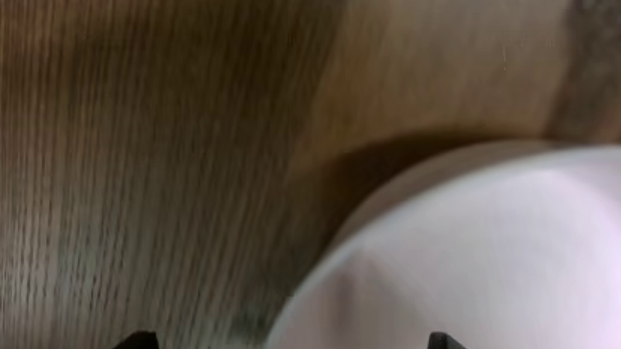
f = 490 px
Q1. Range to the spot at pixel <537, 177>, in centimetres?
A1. 11.9

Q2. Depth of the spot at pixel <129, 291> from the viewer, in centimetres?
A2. 14.4

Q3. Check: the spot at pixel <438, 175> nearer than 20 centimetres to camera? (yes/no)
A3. yes

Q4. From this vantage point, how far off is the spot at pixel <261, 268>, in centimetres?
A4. 13.8

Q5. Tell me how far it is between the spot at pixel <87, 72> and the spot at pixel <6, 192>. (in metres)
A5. 0.045

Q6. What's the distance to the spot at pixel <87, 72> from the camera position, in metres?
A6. 0.123

